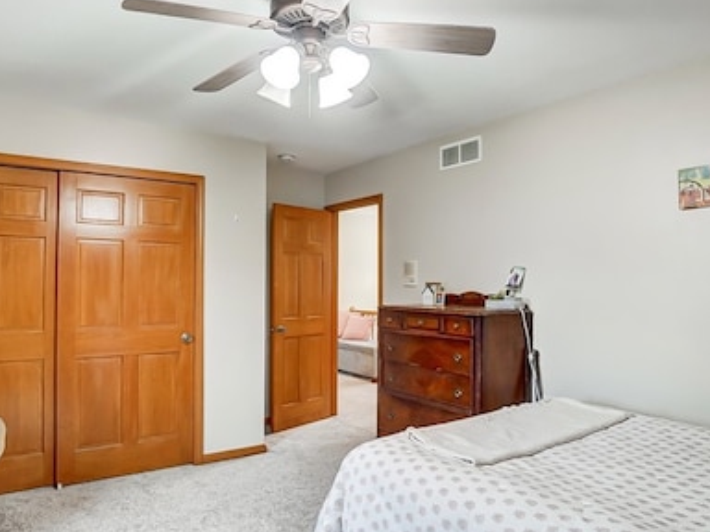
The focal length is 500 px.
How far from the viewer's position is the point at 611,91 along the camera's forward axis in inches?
115

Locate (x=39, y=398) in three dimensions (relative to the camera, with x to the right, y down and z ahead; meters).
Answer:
(-2.00, 0.84, 2.97)

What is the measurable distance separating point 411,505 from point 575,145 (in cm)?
233

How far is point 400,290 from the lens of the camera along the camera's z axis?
13.6 ft

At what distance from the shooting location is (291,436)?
4171 millimetres

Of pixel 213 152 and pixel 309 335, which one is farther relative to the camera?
pixel 309 335

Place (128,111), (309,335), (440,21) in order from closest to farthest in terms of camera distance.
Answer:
1. (440,21)
2. (128,111)
3. (309,335)

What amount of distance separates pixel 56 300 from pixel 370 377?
4.33 metres

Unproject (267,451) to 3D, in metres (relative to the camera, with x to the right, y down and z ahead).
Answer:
(-0.69, 1.44, 3.76)

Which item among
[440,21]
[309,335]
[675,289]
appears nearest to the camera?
[440,21]

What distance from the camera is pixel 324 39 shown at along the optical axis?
5.76 ft

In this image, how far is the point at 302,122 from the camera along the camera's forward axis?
3.39 metres

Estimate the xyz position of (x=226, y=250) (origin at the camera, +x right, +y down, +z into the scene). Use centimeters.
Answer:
(-98, -12, 368)

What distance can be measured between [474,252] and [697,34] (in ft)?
5.59

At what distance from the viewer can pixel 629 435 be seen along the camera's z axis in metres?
2.23

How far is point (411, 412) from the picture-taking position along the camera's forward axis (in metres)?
3.18

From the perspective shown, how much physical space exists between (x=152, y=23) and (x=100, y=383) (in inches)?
89.9

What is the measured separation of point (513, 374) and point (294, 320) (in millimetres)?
2097

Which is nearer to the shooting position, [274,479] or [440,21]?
[440,21]

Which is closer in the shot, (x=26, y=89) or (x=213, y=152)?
(x=26, y=89)

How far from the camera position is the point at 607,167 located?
292 centimetres

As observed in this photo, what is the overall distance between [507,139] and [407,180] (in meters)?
0.93

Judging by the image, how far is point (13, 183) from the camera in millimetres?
2925
